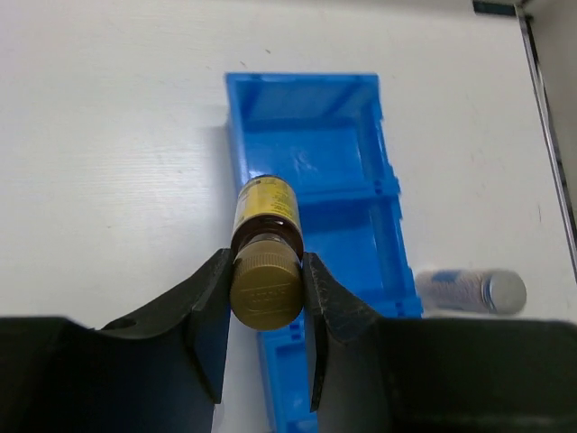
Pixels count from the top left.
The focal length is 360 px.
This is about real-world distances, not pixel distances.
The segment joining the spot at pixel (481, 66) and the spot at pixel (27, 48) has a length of 0.752 metres.
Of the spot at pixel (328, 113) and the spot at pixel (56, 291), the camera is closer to the spot at pixel (56, 291).
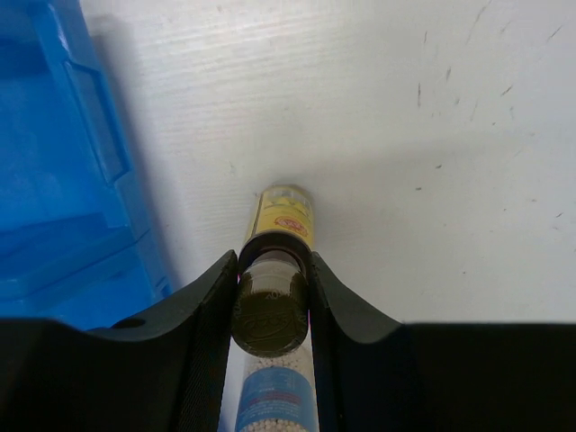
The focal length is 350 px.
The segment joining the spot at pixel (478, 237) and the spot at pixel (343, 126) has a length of 0.145 metres.
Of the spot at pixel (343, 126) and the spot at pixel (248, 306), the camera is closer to the spot at pixel (248, 306).
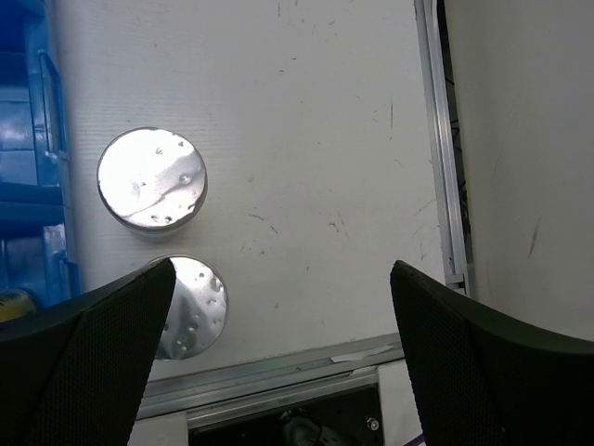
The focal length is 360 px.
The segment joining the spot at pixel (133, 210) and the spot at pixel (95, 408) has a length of 0.119 metres.
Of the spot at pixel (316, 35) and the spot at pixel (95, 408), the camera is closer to the spot at pixel (95, 408).
